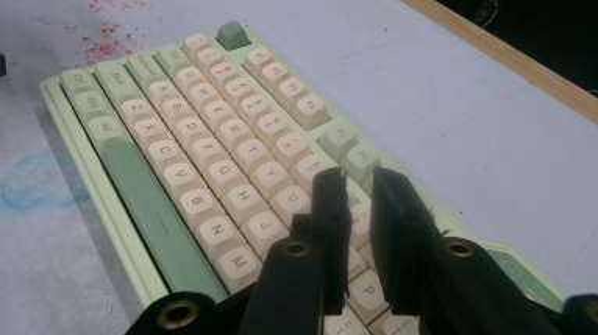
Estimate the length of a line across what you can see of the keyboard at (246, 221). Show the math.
Physical size ≈ 13.6 cm
Opposite edges: (130, 276), (387, 155)
Apparent size = sqrt((387 - 130)^2 + (276 - 155)^2) = 284 px
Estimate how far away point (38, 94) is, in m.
0.224
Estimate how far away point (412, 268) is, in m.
0.081
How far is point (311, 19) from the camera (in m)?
0.348
